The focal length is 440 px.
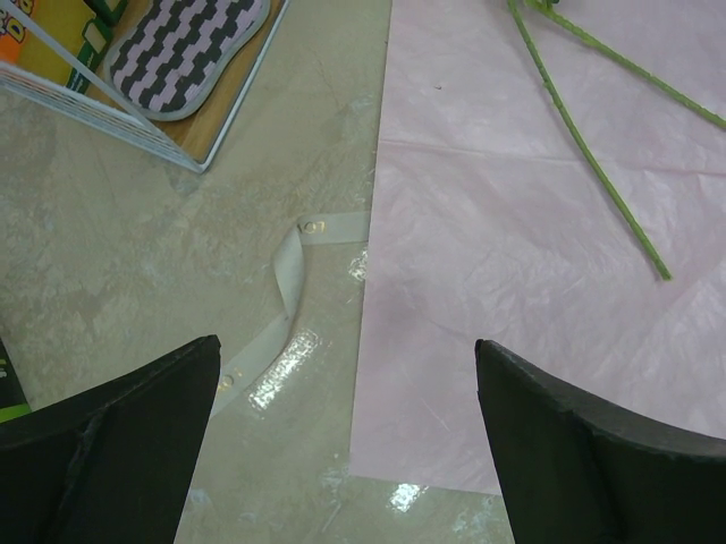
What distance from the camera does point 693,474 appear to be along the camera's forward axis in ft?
0.166

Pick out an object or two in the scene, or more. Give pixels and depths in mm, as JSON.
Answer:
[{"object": "cream ribbon", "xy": [290, 283], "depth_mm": 340}]

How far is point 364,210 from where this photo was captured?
0.364 meters

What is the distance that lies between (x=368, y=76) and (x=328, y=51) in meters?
0.042

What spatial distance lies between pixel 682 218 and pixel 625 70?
132 millimetres

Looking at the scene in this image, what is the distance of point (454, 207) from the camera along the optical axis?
0.359m

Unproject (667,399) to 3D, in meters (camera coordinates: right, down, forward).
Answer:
(0.228, 0.095, 0.335)

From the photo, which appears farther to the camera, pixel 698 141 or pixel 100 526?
pixel 698 141

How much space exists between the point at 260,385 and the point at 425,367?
132 millimetres

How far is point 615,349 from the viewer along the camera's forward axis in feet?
1.123

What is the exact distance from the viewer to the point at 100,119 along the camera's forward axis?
0.344 meters

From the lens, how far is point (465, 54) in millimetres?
373

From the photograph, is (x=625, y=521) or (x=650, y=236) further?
(x=650, y=236)

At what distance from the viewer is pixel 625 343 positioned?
0.342m

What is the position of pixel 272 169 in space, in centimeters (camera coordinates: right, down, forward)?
(-8.2, -8.9, 36.9)

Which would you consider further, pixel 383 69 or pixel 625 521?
pixel 383 69

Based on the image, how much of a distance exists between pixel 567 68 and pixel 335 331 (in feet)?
0.961

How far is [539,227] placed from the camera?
35.5 cm
